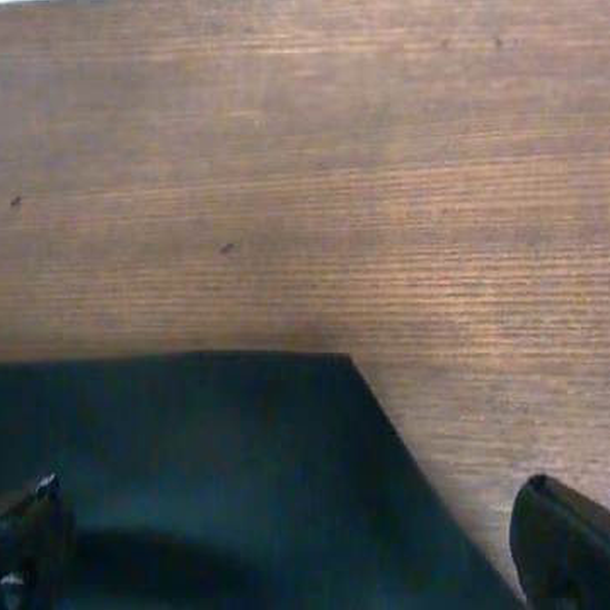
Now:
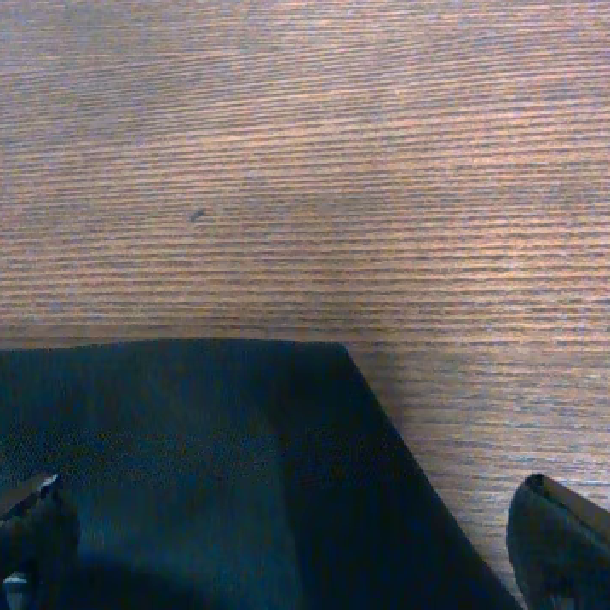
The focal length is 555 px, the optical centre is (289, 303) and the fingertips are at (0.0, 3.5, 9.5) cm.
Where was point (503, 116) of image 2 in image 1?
[479, 169]
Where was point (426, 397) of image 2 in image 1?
[416, 399]
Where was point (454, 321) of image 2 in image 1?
[439, 336]
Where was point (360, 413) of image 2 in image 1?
[363, 412]
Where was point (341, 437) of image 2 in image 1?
[347, 430]
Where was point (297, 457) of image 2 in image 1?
[311, 447]
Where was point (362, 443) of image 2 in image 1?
[364, 437]
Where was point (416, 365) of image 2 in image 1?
[407, 372]
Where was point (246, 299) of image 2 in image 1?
[267, 318]
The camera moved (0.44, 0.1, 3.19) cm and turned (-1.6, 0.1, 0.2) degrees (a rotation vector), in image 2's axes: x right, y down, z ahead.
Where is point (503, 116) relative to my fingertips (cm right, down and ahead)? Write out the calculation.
In image 1: (479, 169)
Lens distortion: small
With the camera's turn undone = (479, 169) rotated by (1.6, -0.1, -0.2) degrees = (479, 152)
Shift in y = 152 - 116 = 36 px
Pixels from centre = 152 - 303 = -151 px
Depth = (focal length * move down - pixels from centre * move ahead) / shift = (555 * 0.1 - (-151) * 3.19) / 36 = (55.5 - (-481.69)) / 36 = 537.19 / 36 = 14.9 cm
Right of the camera = (x - centre x) * depth / focal length = (503 - 289) * 14.9 / 555 = 5.7 cm
Down from the camera = (y - centre y) * depth / focal length = (116 - 303) * 14.9 / 555 = -5.0 cm
Offset = (right, down, depth) - fingertips = (5.7, -5.0, 14.9) - (0.0, 3.5, 9.5) = (5.7, -8.5, 5.4) cm
Would the fingertips close on that exact spot? no
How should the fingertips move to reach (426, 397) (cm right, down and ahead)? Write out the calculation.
In image 1: (416, 399)
Lens distortion: small
With the camera's turn undone = (416, 399) rotated by (1.6, -0.1, -0.2) degrees = (415, 383)
Shift in y = 383 - 397 = -14 px
Pixels from centre = 383 - 303 = 80 px
Depth = (focal length * move down - pixels from centre * move ahead) / shift = (555 * 0.1 - 80 * 3.19) / (-14) = (55.5 - 255.2) / (-14) = -199.7 / (-14) = 14.3 cm
Right of the camera = (x - centre x) * depth / focal length = (426 - 289) * 14.3 / 555 = 3.5 cm
Down from the camera = (y - centre y) * depth / focal length = (397 - 303) * 14.3 / 555 = 2.4 cm
Offset = (right, down, depth) - fingertips = (3.5, 2.4, 14.3) - (0.0, 3.5, 9.5) = (3.5, -1.1, 4.8) cm
Would the fingertips close on that exact spot? no
